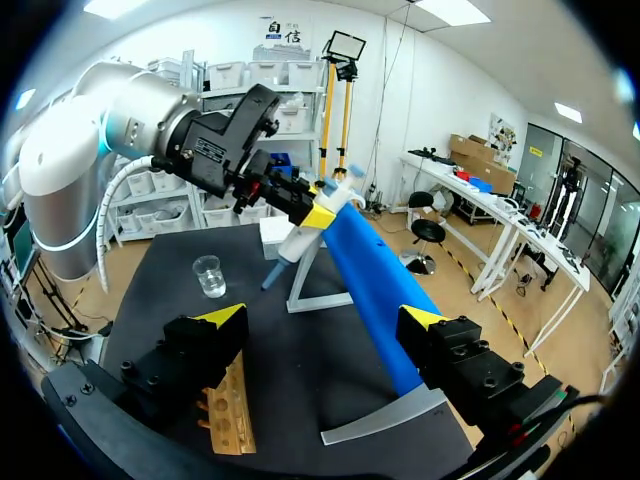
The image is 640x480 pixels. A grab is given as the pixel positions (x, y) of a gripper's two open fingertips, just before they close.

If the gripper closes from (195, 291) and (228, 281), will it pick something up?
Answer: No

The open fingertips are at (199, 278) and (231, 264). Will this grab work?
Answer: No

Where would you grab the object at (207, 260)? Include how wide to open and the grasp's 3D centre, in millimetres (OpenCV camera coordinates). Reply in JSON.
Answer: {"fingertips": [[193, 280], [225, 268]], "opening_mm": 86, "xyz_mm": [-264, 94, 426]}

